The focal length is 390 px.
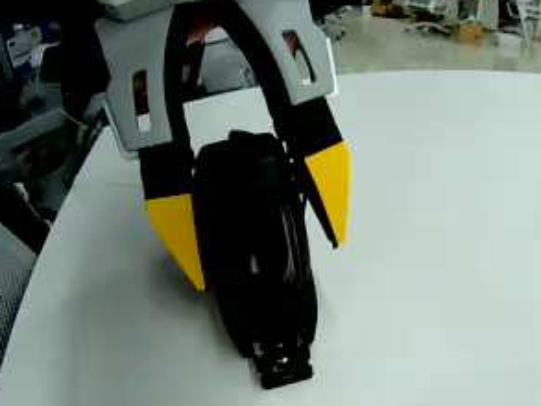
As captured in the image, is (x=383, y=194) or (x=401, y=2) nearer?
(x=383, y=194)

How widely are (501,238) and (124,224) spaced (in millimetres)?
275

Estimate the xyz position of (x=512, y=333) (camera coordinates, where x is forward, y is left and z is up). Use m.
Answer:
(0.166, -0.125, -0.064)

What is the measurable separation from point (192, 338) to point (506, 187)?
25.6 centimetres

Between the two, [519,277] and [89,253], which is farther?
[89,253]

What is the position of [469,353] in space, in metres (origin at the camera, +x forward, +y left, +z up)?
(0.162, -0.097, -0.071)

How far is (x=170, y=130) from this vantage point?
0.16m

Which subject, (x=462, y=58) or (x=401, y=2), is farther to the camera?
(x=401, y=2)

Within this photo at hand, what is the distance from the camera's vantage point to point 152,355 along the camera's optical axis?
0.19 m

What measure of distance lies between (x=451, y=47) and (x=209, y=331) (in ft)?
13.43

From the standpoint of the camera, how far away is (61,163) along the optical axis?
120.0 cm

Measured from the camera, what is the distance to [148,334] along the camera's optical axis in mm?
200

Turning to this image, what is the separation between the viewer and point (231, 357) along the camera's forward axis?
18.3 cm

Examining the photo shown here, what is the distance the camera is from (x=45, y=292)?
243mm

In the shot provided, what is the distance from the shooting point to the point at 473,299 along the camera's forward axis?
7.40 inches

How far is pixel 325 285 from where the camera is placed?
0.698 ft

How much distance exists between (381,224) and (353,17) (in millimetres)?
4781
